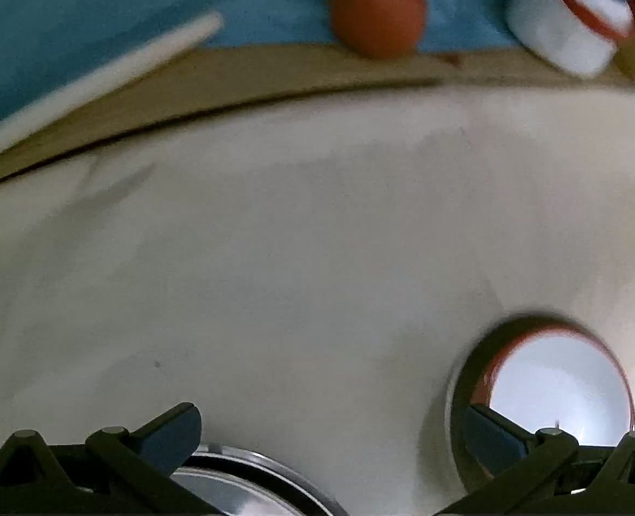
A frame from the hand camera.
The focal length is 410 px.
Operator: Need to know the nearer one: the bowl at (559, 398) or the white tub at (561, 29).
Robot: bowl
Operator: Please tell me the depth of the wooden ledge at (274, 72) as seen from the camera. Measure in mm. Number only.
Robot: 270
Operator: i need the depth for the white stick at (73, 99)
Measure in mm. Number only.
Robot: 226
Operator: Depth estimate for the steel plate at (241, 490), please. Measure in mm. Number only.
Robot: 176
